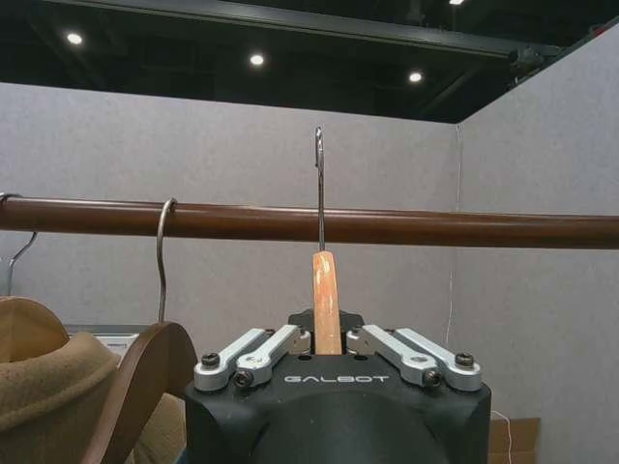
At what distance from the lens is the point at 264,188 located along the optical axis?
204.2cm

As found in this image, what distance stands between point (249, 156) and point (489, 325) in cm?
150.0

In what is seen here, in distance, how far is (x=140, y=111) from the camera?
2008 mm

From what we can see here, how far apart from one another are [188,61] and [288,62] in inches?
36.89

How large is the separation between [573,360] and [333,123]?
155.6 cm

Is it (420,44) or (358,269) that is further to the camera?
(420,44)

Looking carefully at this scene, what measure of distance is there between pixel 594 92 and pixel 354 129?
1109 mm

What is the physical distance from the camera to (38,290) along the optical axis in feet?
6.054

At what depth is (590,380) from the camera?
129.5 cm

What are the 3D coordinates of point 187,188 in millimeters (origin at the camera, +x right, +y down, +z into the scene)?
(-623, -248, 1994)

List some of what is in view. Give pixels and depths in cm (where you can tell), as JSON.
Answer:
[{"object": "metal hook", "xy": [320, 183]}, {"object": "dark rail", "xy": [406, 226], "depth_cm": 26.5}]

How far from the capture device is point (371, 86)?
3.654 m

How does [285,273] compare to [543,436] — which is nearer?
[543,436]

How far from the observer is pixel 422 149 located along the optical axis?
2194 mm

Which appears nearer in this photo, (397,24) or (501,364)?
(501,364)

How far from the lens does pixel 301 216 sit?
260mm

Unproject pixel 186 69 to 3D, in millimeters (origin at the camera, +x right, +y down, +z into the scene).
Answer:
(-1094, -1529, 3457)

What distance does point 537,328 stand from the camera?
60.39 inches
